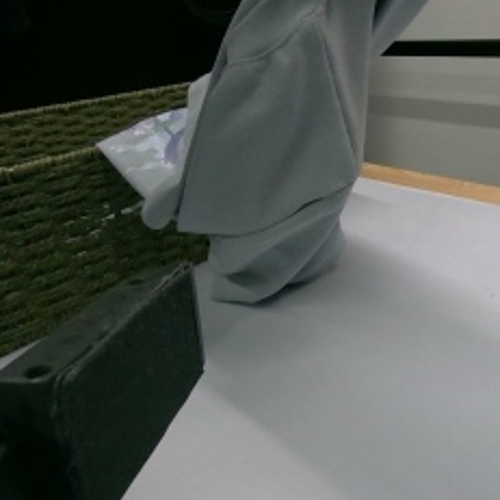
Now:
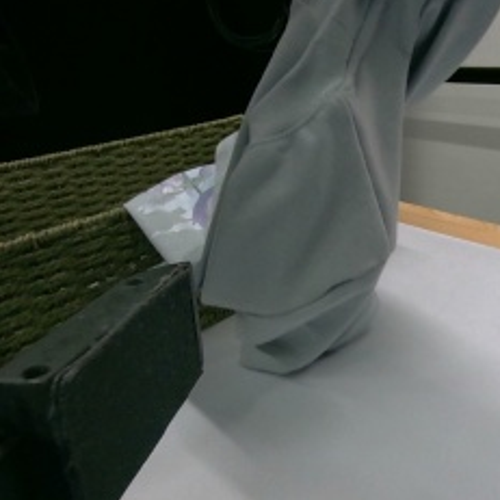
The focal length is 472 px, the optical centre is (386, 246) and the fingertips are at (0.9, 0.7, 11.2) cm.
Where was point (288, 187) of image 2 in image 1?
[264, 106]
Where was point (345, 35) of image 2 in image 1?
out of view
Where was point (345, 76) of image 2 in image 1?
[317, 4]
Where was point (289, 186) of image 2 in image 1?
[265, 105]
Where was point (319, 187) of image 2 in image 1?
[292, 107]
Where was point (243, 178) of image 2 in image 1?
[222, 96]
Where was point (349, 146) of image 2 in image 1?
[320, 69]
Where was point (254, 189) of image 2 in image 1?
[232, 107]
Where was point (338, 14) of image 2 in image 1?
out of view
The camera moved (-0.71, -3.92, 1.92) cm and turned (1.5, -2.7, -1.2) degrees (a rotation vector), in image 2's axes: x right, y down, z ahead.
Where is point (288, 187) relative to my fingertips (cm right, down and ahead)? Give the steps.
Same point in image 1: (264, 106)
Lens distortion: small
With the camera's turn undone = (264, 106) rotated by (-1.5, 2.7, 1.2) degrees = (291, 119)
Parallax in y = 119 - 187 = -68 px
Pixels from centre = 119 - 246 = -127 px
Depth = (focal length * move down - pixels from centre * move ahead) / parallax = (472 * (-3.92) - (-127) * 1.92) / (-68) = (-1850.24 - (-243.84)) / (-68) = -1606.4 / (-68) = 23.6 cm
Right of the camera = (x - centre x) * depth / focal length = (288 - 386) * 23.6 / 472 = -4.9 cm
Down from the camera = (y - centre y) * depth / focal length = (187 - 246) * 23.6 / 472 = -3.0 cm
Offset = (right, down, depth) - fingertips = (-4.9, -3.0, 23.6) - (0.9, 0.7, 11.2) = (-5.8, -3.7, 12.4) cm
Is that point where the fingertips would close? no
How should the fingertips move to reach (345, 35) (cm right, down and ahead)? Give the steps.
Same point in image 1: out of view, so can't triangulate
Depth by eye ≈ 21.3 cm
Right of the camera = (x - centre x) * depth / focal length = (345 - 386) * 21.3 / 472 = -1.9 cm
Down from the camera = (y - centre y) * depth / focal length = (35 - 246) * 21.3 / 472 = -9.5 cm
Offset = (right, down, depth) - fingertips = (-1.9, -9.5, 21.3) - (0.9, 0.7, 11.2) = (-2.8, -10.2, 10.1) cm
Is that point where the fingertips would close? no
